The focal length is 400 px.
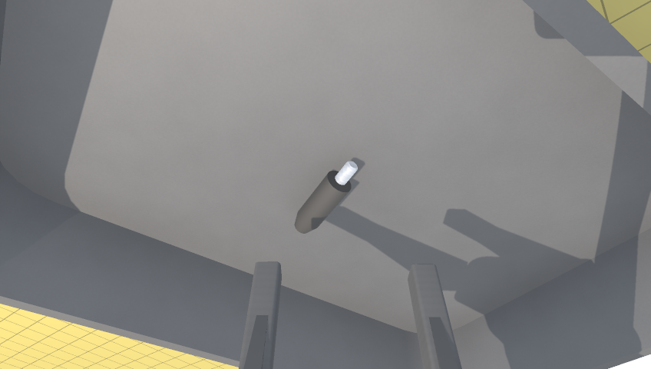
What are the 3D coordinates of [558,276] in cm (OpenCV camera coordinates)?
(13.4, 5.3, 22.8)

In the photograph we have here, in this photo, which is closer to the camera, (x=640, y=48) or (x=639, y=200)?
(x=640, y=48)

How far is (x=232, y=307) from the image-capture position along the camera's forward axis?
0.21m

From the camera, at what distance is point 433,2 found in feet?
0.41

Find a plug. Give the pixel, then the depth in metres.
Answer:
[325,198], 0.172 metres

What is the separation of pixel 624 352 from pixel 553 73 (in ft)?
0.45

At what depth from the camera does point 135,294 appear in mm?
188

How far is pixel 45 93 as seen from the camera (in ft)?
0.50

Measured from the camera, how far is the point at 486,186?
0.593 ft

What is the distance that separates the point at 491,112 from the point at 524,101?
0.040 ft

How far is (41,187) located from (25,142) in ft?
0.09

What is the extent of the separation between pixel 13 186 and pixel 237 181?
0.10 m

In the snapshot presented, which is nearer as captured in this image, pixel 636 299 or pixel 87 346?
pixel 636 299

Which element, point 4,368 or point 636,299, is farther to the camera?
point 4,368

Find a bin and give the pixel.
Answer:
(281,100)

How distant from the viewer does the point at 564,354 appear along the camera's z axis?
0.21 m

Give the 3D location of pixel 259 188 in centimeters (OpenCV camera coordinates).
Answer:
(-3.1, 0.2, 18.5)

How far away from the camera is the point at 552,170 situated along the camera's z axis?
17.3 cm

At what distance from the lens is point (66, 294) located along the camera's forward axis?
17.2cm
